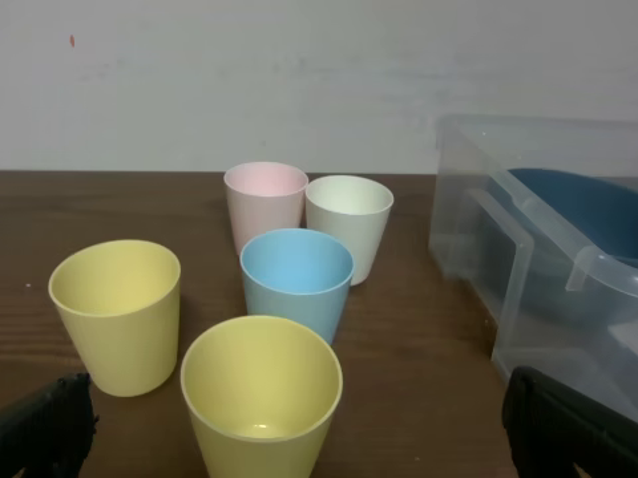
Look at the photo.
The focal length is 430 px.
Query: For the blue cup at column 297, row 264 to end up at the yellow cup at column 114, row 286, does it shift right or left?
Result: left
Query: In the picture, is the container at column 604, row 323 further left or further right than the yellow cup at column 114, row 286?
Result: right
